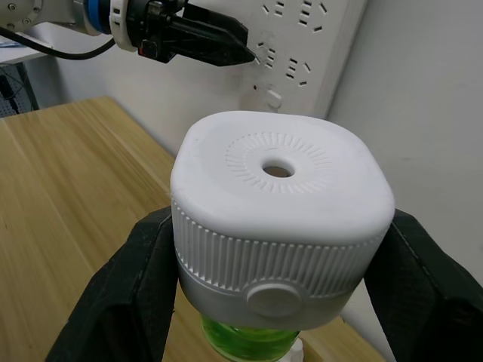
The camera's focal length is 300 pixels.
Q: gripper aperture needed for the heater? Tell me briefly.
A: Looks like 0.050 m.
Q: nearer the camera? the heater or the bottle
Answer in a sentence.
A: It's the heater.
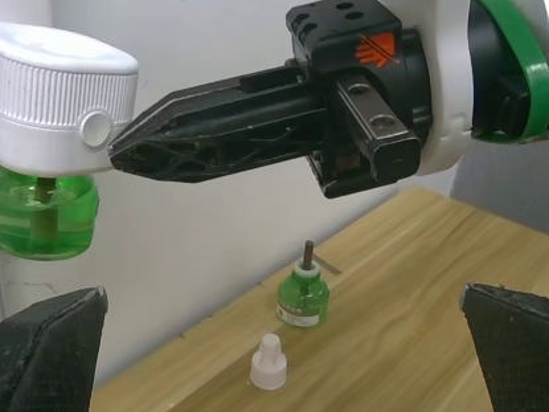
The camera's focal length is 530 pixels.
Q: gripper aperture needed for the loose white cap? Tell me briefly.
A: Looks like 0.028 m.
Q: nearer the camera? the loose white cap or the green liquid bottle at pixel (41,211)
Answer in a sentence.
A: It's the green liquid bottle.
